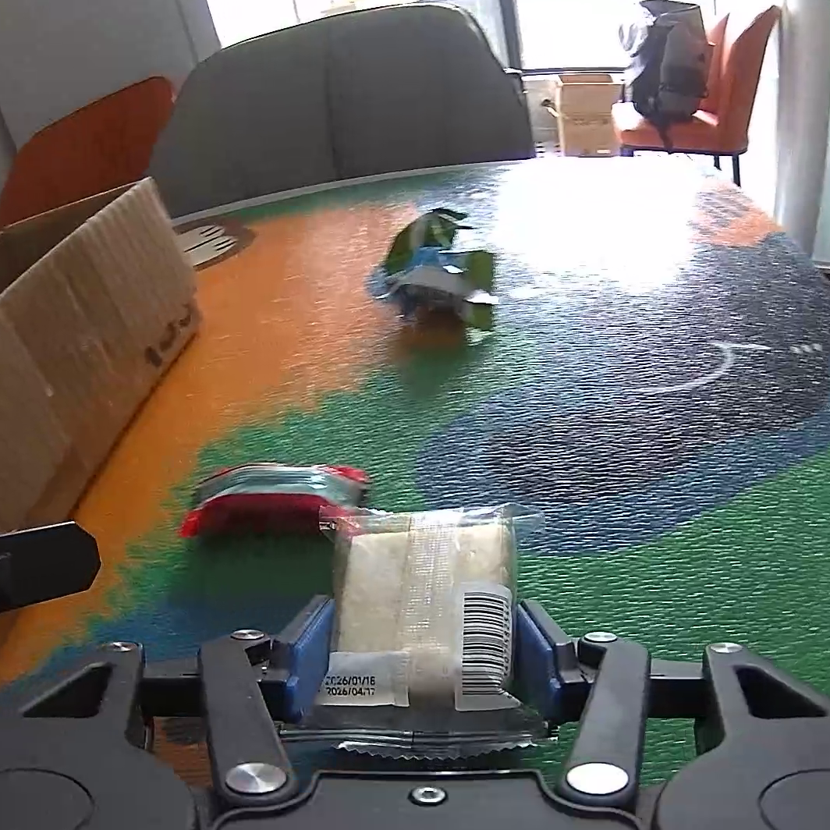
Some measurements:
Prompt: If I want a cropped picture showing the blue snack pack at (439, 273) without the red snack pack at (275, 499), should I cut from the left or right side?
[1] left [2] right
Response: [1] left

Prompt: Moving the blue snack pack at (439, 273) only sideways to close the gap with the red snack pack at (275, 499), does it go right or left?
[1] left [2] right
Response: [1] left

